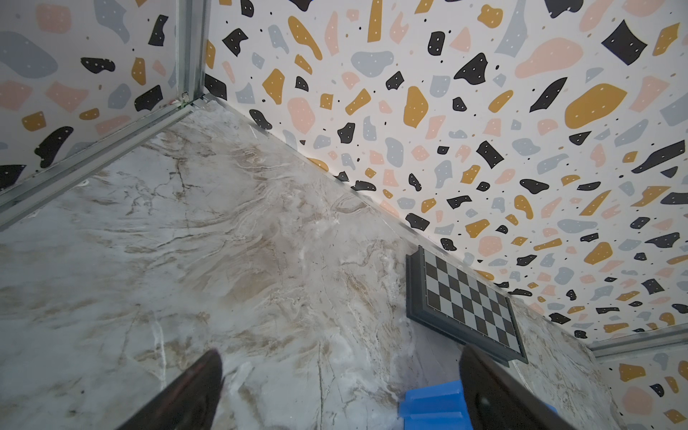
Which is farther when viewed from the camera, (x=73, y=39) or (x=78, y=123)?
(x=78, y=123)

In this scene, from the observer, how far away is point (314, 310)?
326 mm

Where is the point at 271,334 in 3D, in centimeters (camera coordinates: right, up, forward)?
(-8.0, -12.0, 28.5)

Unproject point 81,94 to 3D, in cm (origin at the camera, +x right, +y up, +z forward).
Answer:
(-31.7, 15.0, 29.7)

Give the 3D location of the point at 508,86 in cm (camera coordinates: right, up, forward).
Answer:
(25.1, 19.2, 35.9)

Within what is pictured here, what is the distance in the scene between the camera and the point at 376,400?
305 millimetres

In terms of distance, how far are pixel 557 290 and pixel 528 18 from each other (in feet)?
1.91

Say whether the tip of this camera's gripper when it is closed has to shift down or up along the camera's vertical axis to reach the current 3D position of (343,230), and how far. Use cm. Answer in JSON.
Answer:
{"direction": "up", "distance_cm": 4.1}

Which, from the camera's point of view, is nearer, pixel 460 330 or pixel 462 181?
pixel 460 330

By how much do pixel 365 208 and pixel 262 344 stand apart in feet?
0.99

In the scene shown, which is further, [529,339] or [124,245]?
[529,339]

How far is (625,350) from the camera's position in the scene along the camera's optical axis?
64.3 cm

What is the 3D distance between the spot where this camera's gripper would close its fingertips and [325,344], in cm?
23.6

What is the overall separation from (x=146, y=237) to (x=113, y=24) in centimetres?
24.6

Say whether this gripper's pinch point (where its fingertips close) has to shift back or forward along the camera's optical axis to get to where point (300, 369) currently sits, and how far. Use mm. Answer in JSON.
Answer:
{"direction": "forward", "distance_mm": 186}

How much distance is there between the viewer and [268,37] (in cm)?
38.3

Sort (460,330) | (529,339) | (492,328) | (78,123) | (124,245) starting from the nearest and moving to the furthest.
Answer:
(124,245) < (78,123) < (460,330) < (492,328) < (529,339)

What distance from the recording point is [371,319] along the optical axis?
364 mm

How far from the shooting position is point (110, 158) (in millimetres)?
302

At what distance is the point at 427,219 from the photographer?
55.4 cm

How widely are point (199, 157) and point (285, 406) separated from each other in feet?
1.09

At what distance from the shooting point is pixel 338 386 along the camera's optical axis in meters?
0.29

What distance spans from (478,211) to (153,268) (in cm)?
56.0

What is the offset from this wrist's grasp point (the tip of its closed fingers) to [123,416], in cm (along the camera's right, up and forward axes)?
(-17.7, -9.6, 10.3)

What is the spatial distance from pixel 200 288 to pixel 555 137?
1.824 ft

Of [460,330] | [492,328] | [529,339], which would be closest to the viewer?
[460,330]

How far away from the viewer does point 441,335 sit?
0.42 m
